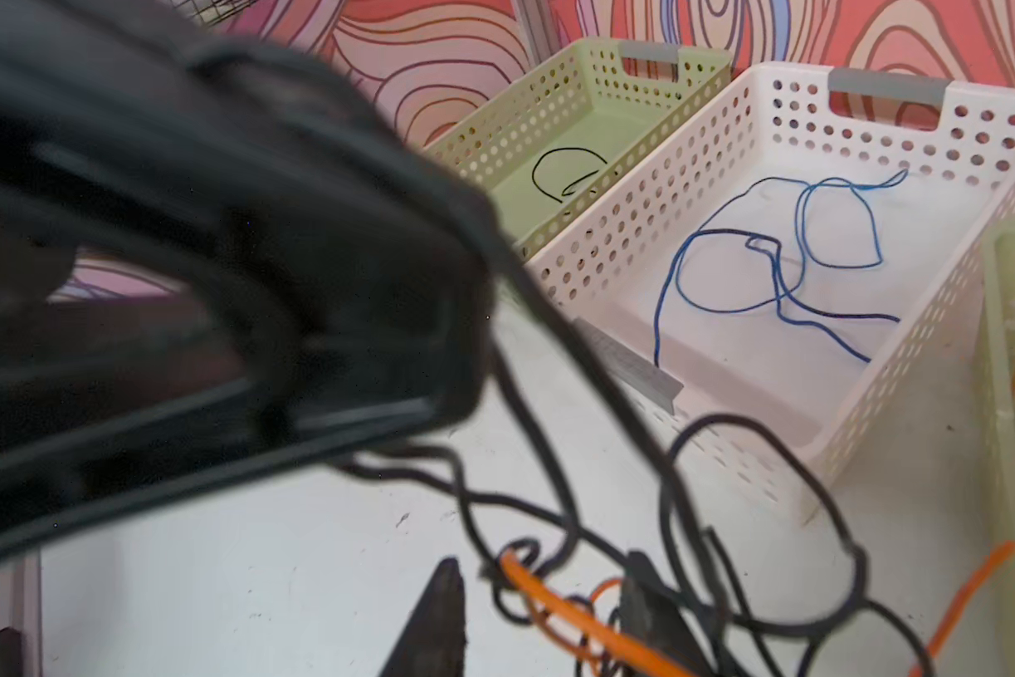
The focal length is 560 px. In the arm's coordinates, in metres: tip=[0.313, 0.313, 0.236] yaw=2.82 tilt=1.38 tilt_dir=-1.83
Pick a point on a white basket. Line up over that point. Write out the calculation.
White basket: at (767, 369)
Going straight down, the gripper lands at: (527, 583)
Error right in the picture ≈ 0.098 m
Error up in the picture ≈ 0.199 m
Picture right, in the arm's axes = (cos(yaw), sin(yaw)) = (cos(2.82), sin(2.82)) = (-0.949, 0.316)
Picture up, in the arm's axes = (-sin(yaw), cos(yaw)) = (-0.316, -0.949)
Move = error right * picture right + error up * picture up = 0.098 * (-0.949, 0.316) + 0.199 * (-0.316, -0.949) = (-0.156, -0.158) m
Goal = tip + move = (0.313, 0.313) + (-0.156, -0.158) = (0.157, 0.155) m
Length of the move = sqrt((-0.156)^2 + (-0.158)^2) = 0.222 m
Lined up before moving (within 0.02 m)? 0.222 >= 0.02, so no
